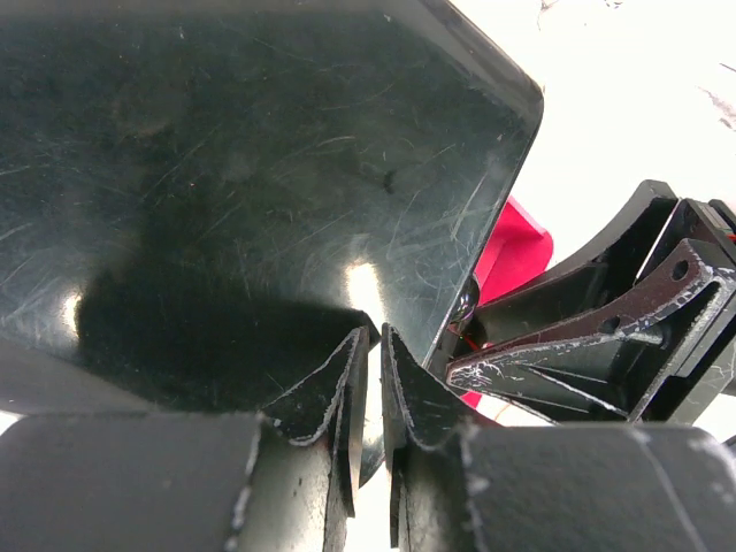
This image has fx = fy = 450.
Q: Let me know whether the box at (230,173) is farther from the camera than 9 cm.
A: Yep.
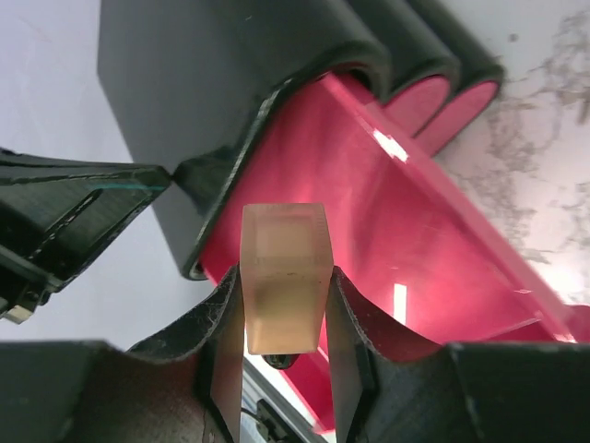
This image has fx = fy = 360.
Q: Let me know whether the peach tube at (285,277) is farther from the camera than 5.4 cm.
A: Yep.
